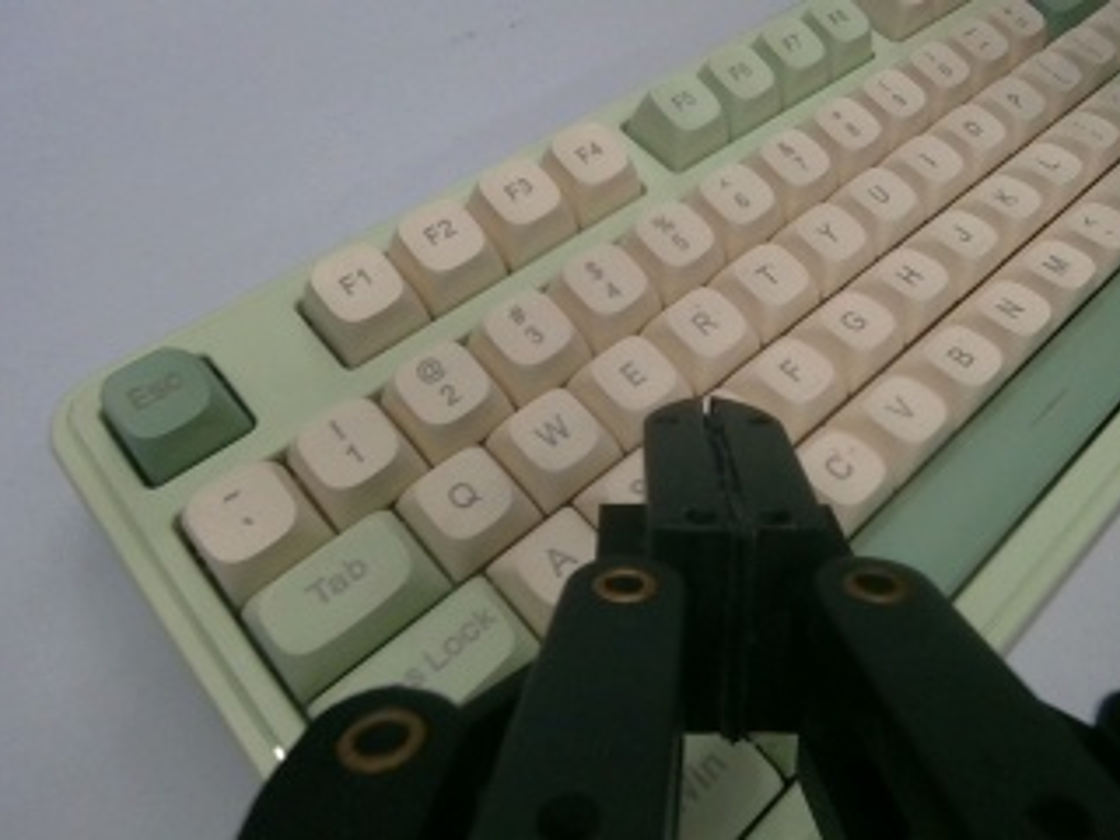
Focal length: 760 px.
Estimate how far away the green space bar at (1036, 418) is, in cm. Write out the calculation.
Actual size ~ 1.7 cm
Endpoints: (1005, 387), (1072, 454)
Apparent size = sqrt((1072 - 1005)**2 + (454 - 387)**2) = 95 px
Distance = focal length * actual size / apparent size = 760 * 1.7 / 95 = 13.6 cm
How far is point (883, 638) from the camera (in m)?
0.061
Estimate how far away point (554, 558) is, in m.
0.121
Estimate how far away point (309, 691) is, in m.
0.113
